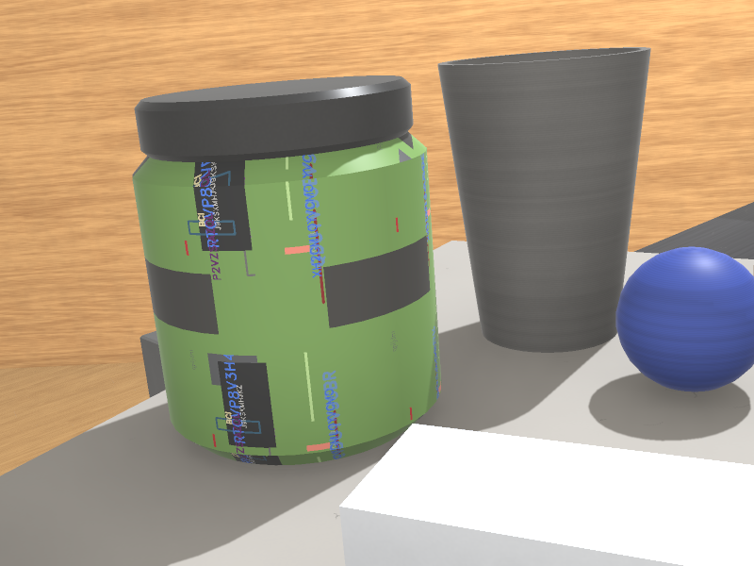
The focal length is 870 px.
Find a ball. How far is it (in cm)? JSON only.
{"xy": [689, 319], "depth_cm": 24.0}
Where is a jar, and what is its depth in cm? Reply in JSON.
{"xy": [289, 265], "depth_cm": 21.5}
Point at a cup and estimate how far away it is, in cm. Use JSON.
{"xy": [547, 188], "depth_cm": 27.9}
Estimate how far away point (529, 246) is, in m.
0.288
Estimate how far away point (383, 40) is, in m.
2.364
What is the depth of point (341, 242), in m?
0.217
